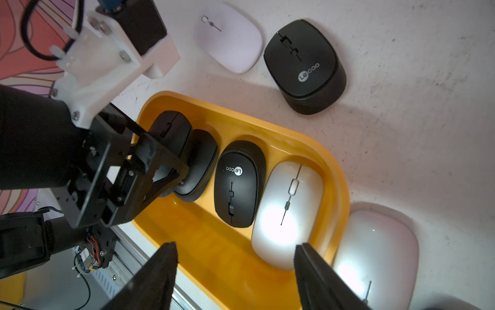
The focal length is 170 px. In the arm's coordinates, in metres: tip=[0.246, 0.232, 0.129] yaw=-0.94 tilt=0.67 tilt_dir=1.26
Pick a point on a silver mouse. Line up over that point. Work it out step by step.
Silver mouse: at (289, 215)
Where the gripper would land: (280, 212)
Offset right in the picture ~ 0.009 m
Offset up in the picture ~ -0.001 m
Picture right, in the arm's axes = (cos(yaw), sin(yaw)) = (cos(-0.94), sin(-0.94)) = (0.590, -0.808)
Picture up, in the arm's axes = (-sin(yaw), cos(yaw)) = (0.808, 0.590)
Move = offset right * picture right + offset up * picture up = 0.009 * (0.590, -0.808) + (-0.001) * (0.808, 0.590) = (0.005, -0.008) m
Target = tip + move = (0.246, 0.232) + (0.005, -0.008) = (0.251, 0.224) m
Distance to move = sqrt(0.005**2 + (-0.008)**2) = 0.009 m
Lined up before the move (within 0.02 m)? 0.009 < 0.02, so yes
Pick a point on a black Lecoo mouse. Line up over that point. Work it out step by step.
Black Lecoo mouse: at (235, 185)
Where the gripper would land: (280, 212)
Offset right in the picture ~ -0.050 m
Offset up in the picture ~ 0.024 m
Picture right, in the arm's axes = (cos(yaw), sin(yaw)) = (cos(-0.94), sin(-0.94)) = (0.590, -0.808)
Picture up, in the arm's axes = (-sin(yaw), cos(yaw)) = (0.808, 0.590)
Move = offset right * picture right + offset up * picture up = -0.050 * (0.590, -0.808) + 0.024 * (0.808, 0.590) = (-0.010, 0.055) m
Target = tip + move = (0.246, 0.232) + (-0.010, 0.055) = (0.236, 0.287) m
Distance to move = sqrt((-0.010)**2 + 0.055**2) = 0.056 m
Lined up before the move (within 0.02 m)? 0.056 >= 0.02, so no
